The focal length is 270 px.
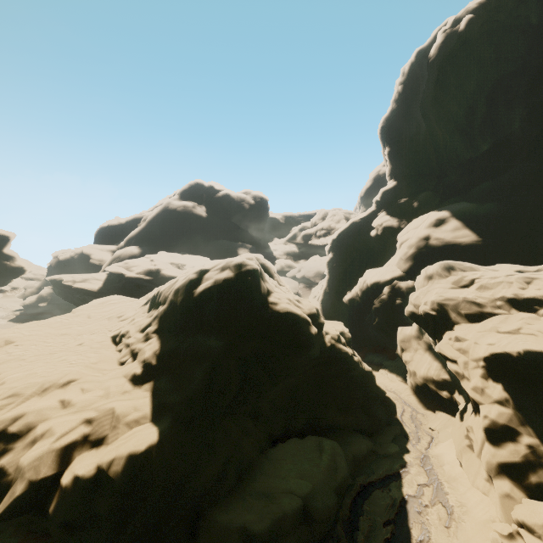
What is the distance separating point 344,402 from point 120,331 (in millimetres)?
13930

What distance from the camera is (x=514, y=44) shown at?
29375 millimetres

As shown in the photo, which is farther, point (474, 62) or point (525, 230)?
point (474, 62)

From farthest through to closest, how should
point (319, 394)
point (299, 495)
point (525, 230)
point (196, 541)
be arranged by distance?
point (525, 230)
point (319, 394)
point (299, 495)
point (196, 541)

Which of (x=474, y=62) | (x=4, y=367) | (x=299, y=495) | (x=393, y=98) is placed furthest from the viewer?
(x=393, y=98)

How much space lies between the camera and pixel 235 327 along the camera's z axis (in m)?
11.5

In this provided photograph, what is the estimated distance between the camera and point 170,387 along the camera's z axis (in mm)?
10422

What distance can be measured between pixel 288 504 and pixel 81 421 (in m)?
7.99

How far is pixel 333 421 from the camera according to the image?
16.1m

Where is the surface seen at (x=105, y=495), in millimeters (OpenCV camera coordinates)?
(-4780, 6443, 7824)

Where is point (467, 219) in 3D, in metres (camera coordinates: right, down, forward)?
(20.43, -5.43, 28.23)

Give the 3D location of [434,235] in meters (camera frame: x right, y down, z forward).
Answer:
(17.48, -3.86, 29.06)

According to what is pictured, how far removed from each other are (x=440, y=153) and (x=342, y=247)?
736 inches

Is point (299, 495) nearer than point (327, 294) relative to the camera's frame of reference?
Yes

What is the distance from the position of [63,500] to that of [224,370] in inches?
234

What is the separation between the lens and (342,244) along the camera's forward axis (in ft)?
146

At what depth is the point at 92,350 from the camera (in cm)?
1318

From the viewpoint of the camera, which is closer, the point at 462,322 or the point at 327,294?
the point at 462,322

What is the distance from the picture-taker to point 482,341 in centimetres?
1438

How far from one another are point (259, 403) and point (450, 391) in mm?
15139

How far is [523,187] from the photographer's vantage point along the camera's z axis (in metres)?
28.3

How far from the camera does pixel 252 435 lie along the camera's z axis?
12523mm

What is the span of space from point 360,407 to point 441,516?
6.32 meters
